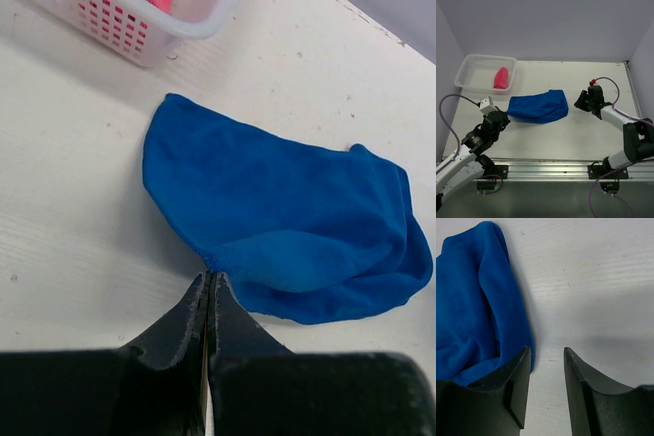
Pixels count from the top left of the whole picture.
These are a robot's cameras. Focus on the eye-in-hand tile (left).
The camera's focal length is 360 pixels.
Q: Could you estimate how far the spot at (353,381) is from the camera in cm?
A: 3.2 cm.
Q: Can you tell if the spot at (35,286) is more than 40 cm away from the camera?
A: No.
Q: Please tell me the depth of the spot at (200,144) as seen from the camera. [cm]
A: 35.8 cm.
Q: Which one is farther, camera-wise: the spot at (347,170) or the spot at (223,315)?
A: The spot at (347,170).
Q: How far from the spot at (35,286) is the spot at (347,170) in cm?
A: 34.0 cm.
